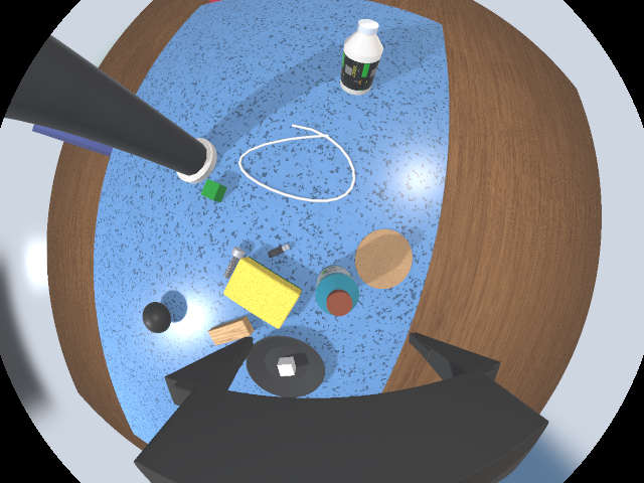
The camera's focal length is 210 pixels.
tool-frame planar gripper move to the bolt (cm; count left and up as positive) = (15.1, 3.1)
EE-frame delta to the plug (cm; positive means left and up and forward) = (7.2, 5.0, 22.4)
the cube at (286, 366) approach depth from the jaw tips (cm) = 21.5
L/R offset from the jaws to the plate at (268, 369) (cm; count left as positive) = 10.7
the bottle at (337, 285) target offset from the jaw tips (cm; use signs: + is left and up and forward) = (-1.6, 1.1, 13.5)
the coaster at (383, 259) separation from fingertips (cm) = 25.2
